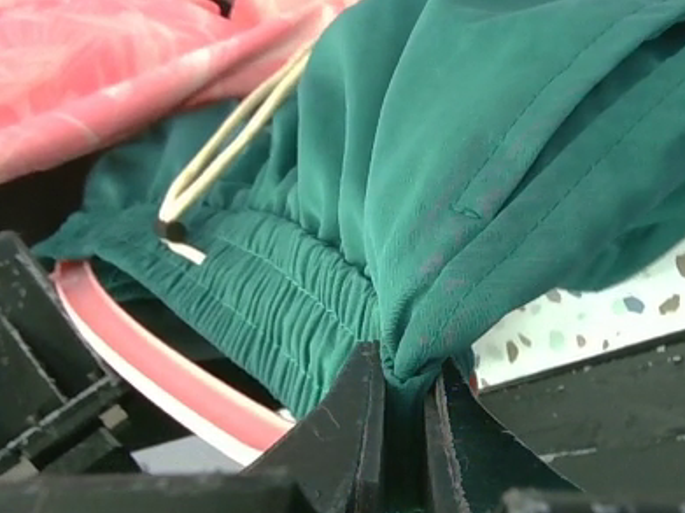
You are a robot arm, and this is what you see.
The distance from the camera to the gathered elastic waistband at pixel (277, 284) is 21.5 cm.
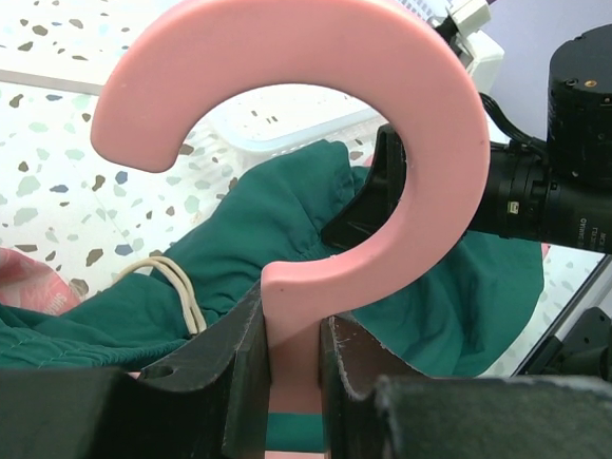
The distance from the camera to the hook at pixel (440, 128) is 7.7 cm.
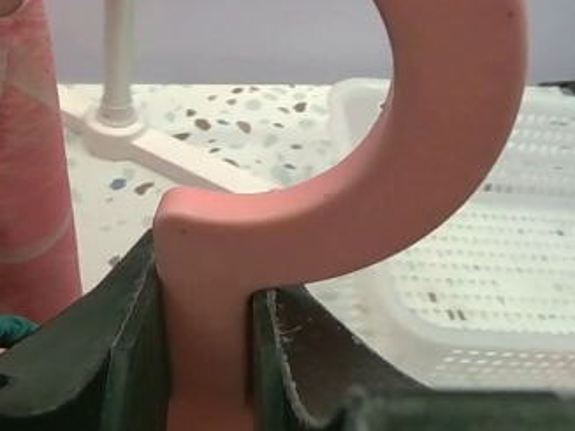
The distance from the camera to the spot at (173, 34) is 69.8 cm.
